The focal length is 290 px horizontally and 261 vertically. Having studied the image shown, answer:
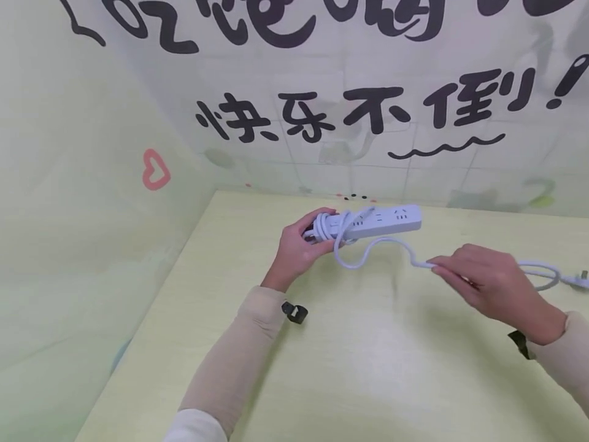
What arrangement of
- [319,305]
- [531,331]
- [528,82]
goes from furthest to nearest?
[319,305], [528,82], [531,331]

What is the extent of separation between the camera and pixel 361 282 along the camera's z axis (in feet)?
1.886

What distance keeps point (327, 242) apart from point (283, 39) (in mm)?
320

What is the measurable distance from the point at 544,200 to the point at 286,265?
0.564 meters

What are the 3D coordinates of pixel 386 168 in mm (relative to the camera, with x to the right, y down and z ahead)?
(192, -121, 589)

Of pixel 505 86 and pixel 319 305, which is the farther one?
pixel 319 305

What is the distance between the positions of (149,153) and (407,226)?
1.554ft

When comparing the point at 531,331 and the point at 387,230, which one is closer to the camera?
the point at 531,331

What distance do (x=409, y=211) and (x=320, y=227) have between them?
0.147m

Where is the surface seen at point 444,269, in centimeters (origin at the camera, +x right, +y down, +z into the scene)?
(18.4, 6.7, 33.7)

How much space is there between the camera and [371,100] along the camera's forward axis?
17.86 inches

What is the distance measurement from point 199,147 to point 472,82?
53.2 cm

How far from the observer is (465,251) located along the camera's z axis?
337 millimetres

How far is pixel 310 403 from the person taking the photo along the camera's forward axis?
0.496 metres

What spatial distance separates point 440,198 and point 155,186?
582 millimetres

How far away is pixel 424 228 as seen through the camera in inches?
24.73

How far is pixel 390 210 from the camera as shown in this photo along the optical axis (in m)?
0.467

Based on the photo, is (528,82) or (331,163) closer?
(528,82)

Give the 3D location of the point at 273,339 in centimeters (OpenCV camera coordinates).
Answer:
(-3.0, 19.6, 45.2)

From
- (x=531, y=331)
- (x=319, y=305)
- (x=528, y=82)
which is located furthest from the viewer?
(x=319, y=305)

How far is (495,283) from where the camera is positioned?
0.288m

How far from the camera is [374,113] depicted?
0.474 meters

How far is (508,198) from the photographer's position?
1.865 ft
